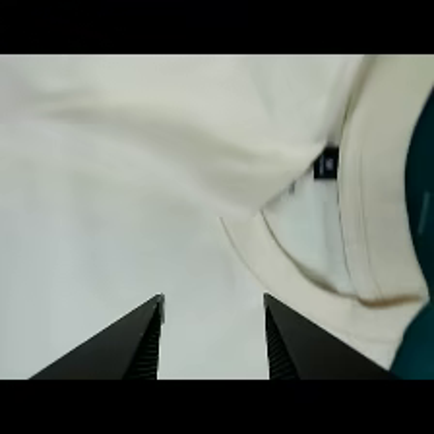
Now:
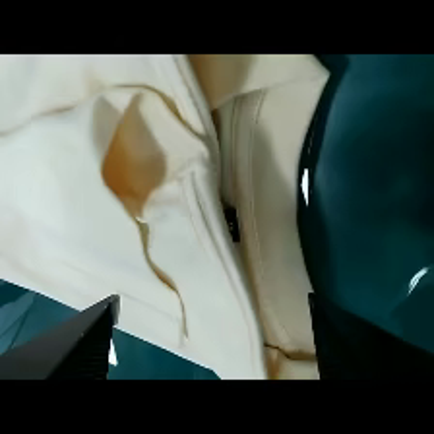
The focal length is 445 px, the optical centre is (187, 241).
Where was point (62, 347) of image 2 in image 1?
on the gripper
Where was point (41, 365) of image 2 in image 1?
on the gripper
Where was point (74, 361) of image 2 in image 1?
on the gripper
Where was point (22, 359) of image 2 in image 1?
on the gripper
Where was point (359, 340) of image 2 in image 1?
on the gripper
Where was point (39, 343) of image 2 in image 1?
on the gripper
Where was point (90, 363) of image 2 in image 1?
on the gripper
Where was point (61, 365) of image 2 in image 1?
on the gripper
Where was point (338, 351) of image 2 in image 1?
on the gripper
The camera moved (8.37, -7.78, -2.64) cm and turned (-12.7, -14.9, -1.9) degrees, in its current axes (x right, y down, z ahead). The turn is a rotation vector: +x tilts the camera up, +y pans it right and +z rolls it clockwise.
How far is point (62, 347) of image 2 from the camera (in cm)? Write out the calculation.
Same point in image 1: it moves with the camera, so can't triangulate
Estimated depth ≈ 12.2 cm
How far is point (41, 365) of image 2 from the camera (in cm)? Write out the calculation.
Same point in image 1: it moves with the camera, so can't triangulate
Estimated depth ≈ 11.2 cm
